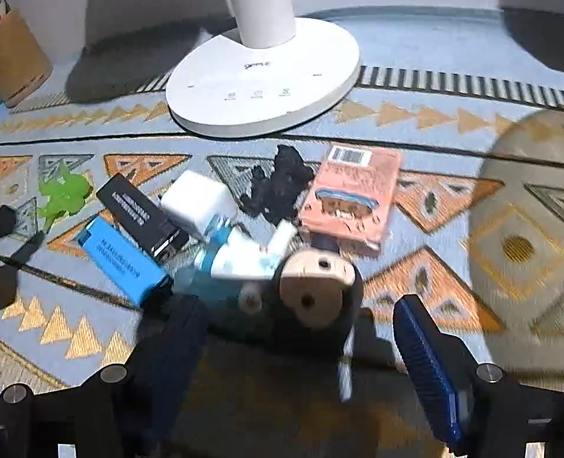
- What's the range from the camera to the spot at pixel <374, 172>?
- around 17.4 centimetres
- What's the camera depth reading for the spot at pixel <386, 166>?
- around 17.5 centimetres
- Determine whether the spot at pixel <481, 137> is positioned farther from the camera than the spot at pixel <84, 86>. Write 1 for yes and 0 for no.
- 0
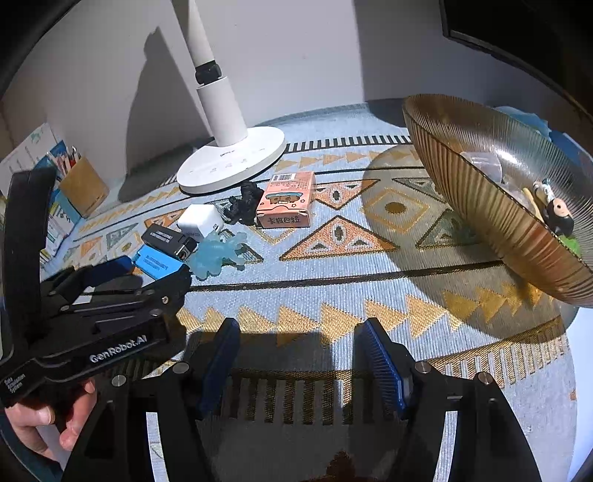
- What's the range from the camera to the spot at pixel <195, 181>?
- around 23.9 centimetres
- What's the camera depth reading for the spot at pixel <275, 455>?
- around 8.8 centimetres
- Determine whether the spot at pixel <161, 370> is positioned farther from the camera than the spot at pixel <397, 376>. Write 1 for yes and 0 for no.
- 1
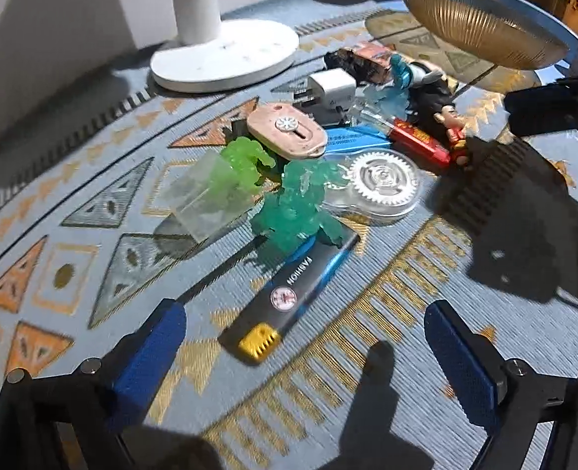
- What's the range from the camera to the spot at pixel <401, 335>?
- around 13.3 centimetres
- What's the camera depth reading for the spot at pixel <248, 100>?
- around 23.3 centimetres
- Determine whether the spot at pixel <311, 77> is positioned farther from the camera than the spot at pixel <534, 280>. Write 1 for yes and 0 for no.
- 1
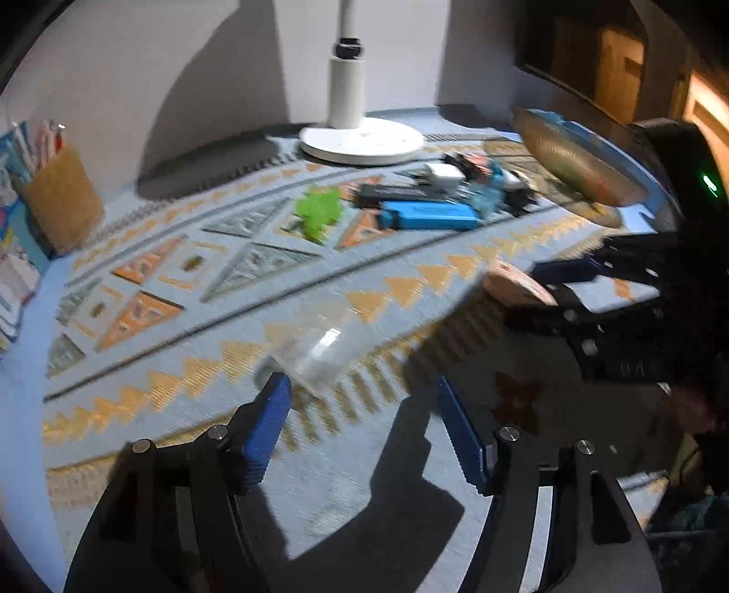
- What's the range from the camera to the spot at pixel <264, 161>?
- around 28.8 centimetres
- What's the camera depth reading for the spot at pixel <459, 407>?
- around 9.0 centimetres
- Determine whether the spot at pixel <382, 141> is positioned farther from the camera than the spot at pixel <499, 183>. Write 1 for yes and 0 for no.
- 1
